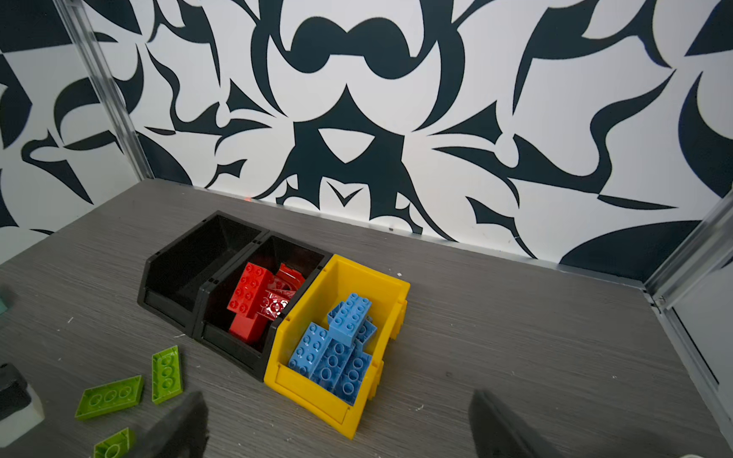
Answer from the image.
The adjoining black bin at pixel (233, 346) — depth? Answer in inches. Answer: 14 in
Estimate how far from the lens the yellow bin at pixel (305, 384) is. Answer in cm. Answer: 31 cm
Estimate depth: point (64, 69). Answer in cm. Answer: 58 cm
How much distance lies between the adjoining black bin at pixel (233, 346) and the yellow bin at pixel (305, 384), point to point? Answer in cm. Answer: 11 cm
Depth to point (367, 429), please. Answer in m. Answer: 0.32 m
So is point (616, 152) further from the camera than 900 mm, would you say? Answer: no
